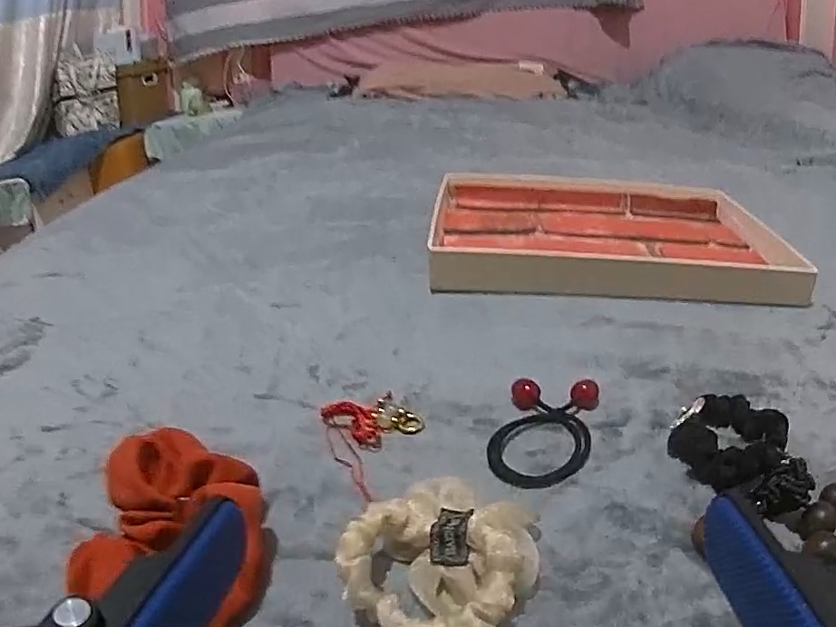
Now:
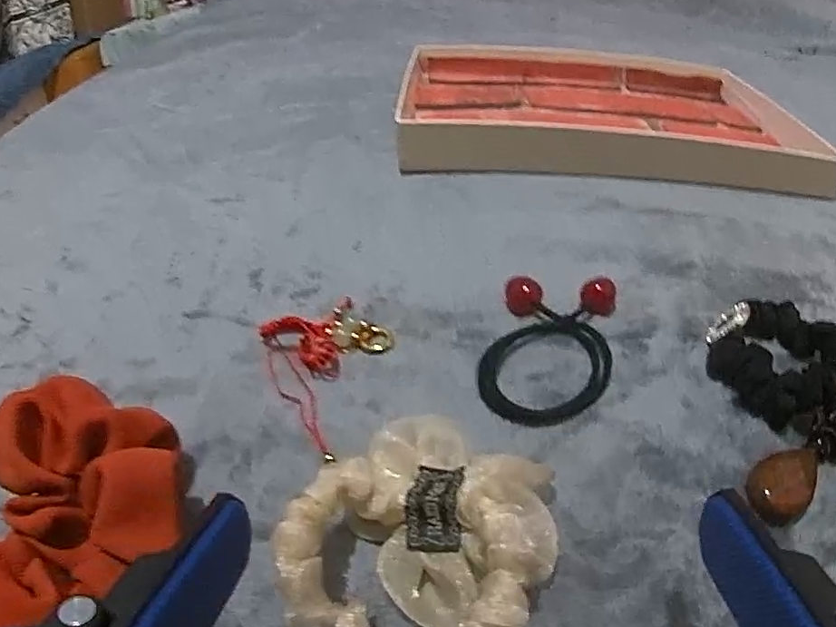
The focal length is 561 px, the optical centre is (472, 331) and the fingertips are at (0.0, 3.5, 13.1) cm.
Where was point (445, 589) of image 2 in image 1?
[456, 592]
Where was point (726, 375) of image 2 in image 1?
[682, 452]
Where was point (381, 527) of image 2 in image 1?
[411, 549]
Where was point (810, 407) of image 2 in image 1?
[752, 476]
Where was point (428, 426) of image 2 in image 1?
[448, 483]
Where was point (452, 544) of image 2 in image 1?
[462, 561]
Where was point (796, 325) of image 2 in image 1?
[746, 413]
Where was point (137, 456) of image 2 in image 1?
[234, 487]
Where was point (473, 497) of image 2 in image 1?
[479, 525]
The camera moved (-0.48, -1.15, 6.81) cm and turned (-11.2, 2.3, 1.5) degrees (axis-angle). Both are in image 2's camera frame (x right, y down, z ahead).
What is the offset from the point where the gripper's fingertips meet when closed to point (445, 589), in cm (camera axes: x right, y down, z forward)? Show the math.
Same point in image 1: (456, 592)
Lens distortion: noticeable, but triangulation still works here
Without the rotation = (456, 592) rotated by (11.2, -2.3, -1.5) degrees = (440, 469)
Shift in y = 469 - 589 = -120 px
Pixels from centre = 469 - 331 = 138 px
Depth = (focal length · move down - pixels from centre · move ahead) / shift = (561 · (-1.15) - 138 · 6.81) / (-120) = (-645.15 - 939.78) / (-120) = -1584.93 / (-120) = 13.2 cm
Right of the camera ≈ -0.7 cm
Down from the camera ≈ 6.6 cm
From the fingertips = (right, down, depth) - fingertips = (-0.7, 6.6, 13.2) - (0.0, 3.5, 13.1) = (-0.7, 3.1, 0.1) cm
Would closing now pinch that exact spot? no
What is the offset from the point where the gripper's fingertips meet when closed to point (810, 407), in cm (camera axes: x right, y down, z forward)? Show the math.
Same point in image 1: (752, 476)
Lens distortion: too large to triangulate
Estimated depth ≈ 18.1 cm
Right of the camera ≈ 12.6 cm
Down from the camera ≈ 2.8 cm
From the fingertips = (right, down, depth) - fingertips = (12.6, 2.8, 18.1) - (0.0, 3.5, 13.1) = (12.6, -0.7, 5.0) cm
Would closing now pinch that exact spot? no
